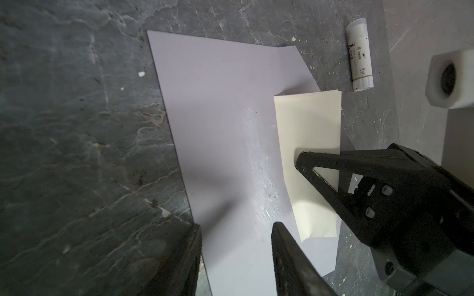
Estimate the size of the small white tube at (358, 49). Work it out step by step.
Real size: about 9.9 cm
Opposite edges: (355, 20), (363, 89)
Size in the image = sqrt((363 - 355)^2 + (89 - 20)^2) = 69 px
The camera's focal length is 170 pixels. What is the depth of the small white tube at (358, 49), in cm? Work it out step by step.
Depth = focal length * real size / size in the image = 170 * 9.9 / 69 = 24.4 cm
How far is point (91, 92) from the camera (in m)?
0.073
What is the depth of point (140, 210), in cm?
8.1
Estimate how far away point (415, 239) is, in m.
0.108
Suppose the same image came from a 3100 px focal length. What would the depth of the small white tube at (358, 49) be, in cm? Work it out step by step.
Depth = focal length * real size / size in the image = 3100 * 9.9 / 69 = 444.8 cm
